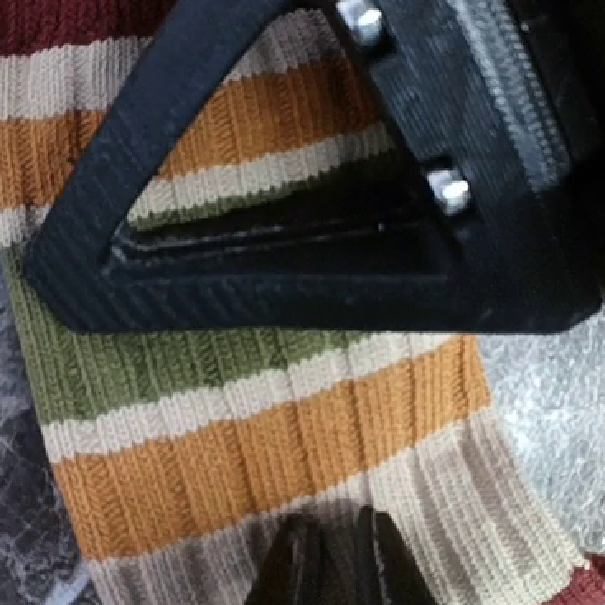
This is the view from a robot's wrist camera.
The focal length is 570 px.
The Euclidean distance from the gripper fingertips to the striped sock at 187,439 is 31 mm.
